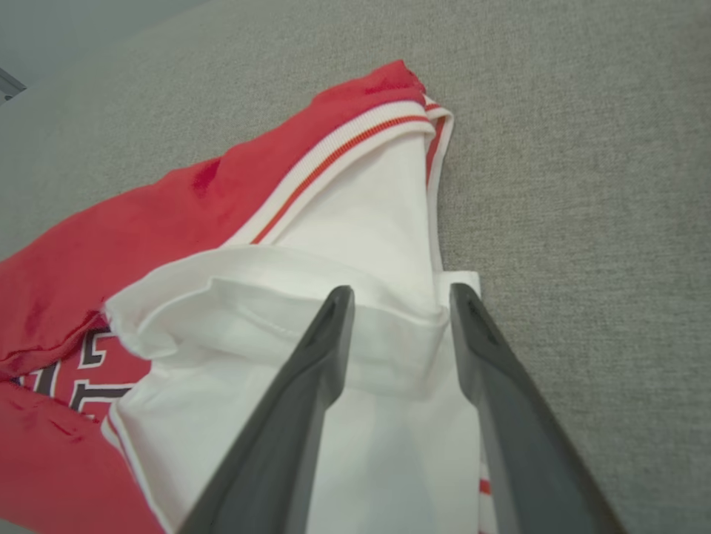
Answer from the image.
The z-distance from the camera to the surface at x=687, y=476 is 91 millimeters.
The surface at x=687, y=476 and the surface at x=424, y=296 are 90 millimeters apart.
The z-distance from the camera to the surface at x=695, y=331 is 99 millimeters.
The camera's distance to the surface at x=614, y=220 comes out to 118 millimeters.
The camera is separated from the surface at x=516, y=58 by 158 millimeters.
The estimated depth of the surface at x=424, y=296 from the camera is 122 millimeters.
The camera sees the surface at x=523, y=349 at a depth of 117 millimeters.
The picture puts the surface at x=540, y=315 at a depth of 118 millimeters.
